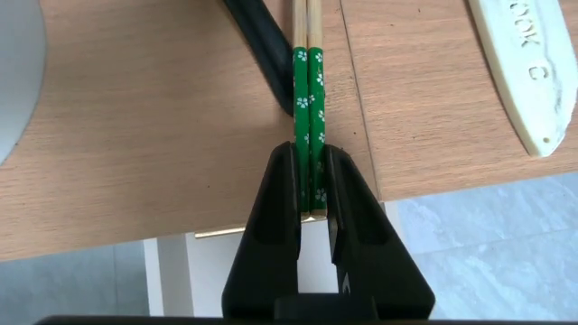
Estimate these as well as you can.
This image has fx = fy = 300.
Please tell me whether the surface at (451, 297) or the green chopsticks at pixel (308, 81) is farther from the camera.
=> the surface at (451, 297)
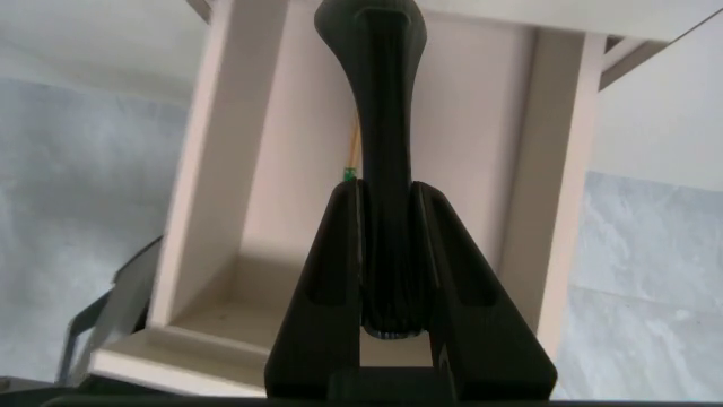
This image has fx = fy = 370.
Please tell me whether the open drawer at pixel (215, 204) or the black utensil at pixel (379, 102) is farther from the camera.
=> the open drawer
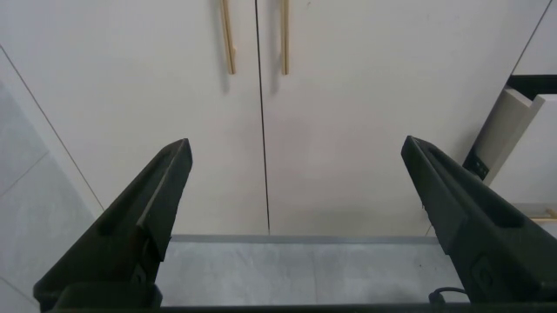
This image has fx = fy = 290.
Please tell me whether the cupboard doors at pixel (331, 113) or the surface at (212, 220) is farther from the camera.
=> the surface at (212, 220)
